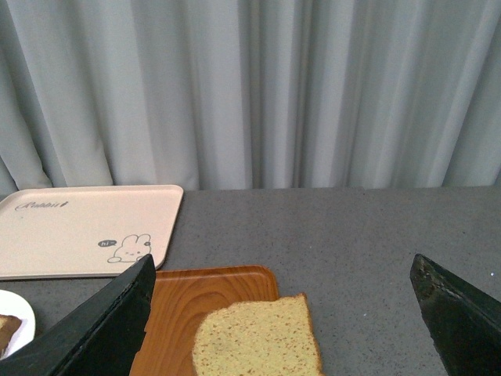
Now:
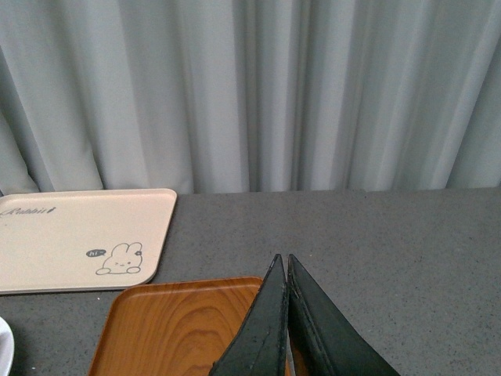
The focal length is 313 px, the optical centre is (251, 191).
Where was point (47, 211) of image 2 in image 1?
[60, 205]
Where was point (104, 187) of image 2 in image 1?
[114, 183]
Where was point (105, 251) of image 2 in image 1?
[116, 242]
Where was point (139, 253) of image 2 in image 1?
[148, 243]
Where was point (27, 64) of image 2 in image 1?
[46, 66]
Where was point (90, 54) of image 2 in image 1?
[104, 56]
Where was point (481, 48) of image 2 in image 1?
[474, 51]
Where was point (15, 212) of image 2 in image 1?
[30, 206]
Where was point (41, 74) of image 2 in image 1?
[58, 75]
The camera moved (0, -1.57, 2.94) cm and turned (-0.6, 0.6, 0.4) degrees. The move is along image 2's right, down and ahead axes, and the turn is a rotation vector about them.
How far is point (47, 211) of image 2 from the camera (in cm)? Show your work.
Match in image 1: (60, 205)
Lens distortion: small
Corrected for the turn = (60, 205) rotated by (0.6, -0.6, -0.4) degrees = (56, 203)
Parallax in x = 56 - 47 = 9 px, too small to triangulate
Depth by eye ≈ 63.4 cm
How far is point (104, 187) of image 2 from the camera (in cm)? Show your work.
Match in image 1: (114, 183)
Lens distortion: small
Corrected for the turn = (114, 183) rotated by (0.6, -0.6, -0.4) degrees = (110, 181)
Parallax in x = 110 - 104 = 6 px, too small to triangulate
Depth by eye ≈ 68.6 cm
